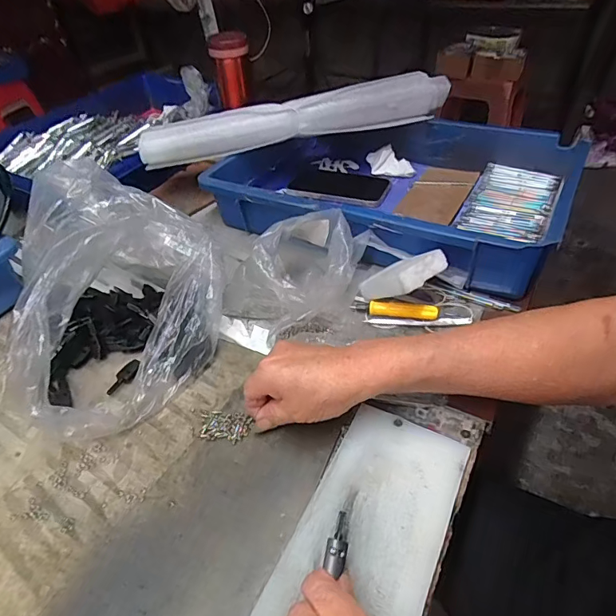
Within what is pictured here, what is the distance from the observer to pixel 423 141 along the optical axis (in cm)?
65.2

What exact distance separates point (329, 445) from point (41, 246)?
14.14 inches

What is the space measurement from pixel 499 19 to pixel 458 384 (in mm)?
1594

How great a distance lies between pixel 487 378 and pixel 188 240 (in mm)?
297

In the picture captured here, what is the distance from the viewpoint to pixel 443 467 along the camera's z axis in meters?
0.335

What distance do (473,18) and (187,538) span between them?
1.887 meters

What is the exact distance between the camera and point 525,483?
96.1 centimetres

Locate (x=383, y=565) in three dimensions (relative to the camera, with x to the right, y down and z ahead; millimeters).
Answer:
(49, 168, 290)

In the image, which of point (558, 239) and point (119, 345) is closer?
point (558, 239)

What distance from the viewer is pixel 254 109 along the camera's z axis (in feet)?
1.952

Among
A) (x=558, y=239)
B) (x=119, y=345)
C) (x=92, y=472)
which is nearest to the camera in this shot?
(x=92, y=472)

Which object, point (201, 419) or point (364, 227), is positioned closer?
point (201, 419)

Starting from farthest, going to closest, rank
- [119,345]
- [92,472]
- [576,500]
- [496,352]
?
1. [576,500]
2. [119,345]
3. [92,472]
4. [496,352]

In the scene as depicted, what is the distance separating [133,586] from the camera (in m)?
0.300

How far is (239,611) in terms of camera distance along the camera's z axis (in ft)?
0.930

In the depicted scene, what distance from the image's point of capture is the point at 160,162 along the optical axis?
585mm

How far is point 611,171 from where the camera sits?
69.00 inches

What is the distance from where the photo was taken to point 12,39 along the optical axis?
1843mm

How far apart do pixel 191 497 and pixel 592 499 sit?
920 millimetres

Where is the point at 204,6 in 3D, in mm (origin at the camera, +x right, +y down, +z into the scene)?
(-371, -1082, 1594)

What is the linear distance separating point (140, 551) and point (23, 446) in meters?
0.155

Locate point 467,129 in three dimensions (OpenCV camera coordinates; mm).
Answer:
(221, -247, 616)

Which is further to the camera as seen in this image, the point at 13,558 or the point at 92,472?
the point at 92,472
